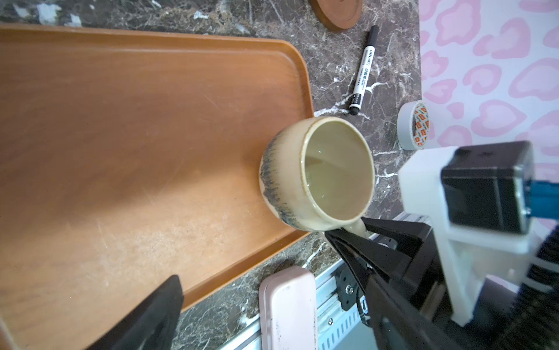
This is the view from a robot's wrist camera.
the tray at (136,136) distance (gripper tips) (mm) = 154
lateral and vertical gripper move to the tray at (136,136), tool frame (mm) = left: 113, then up: 41
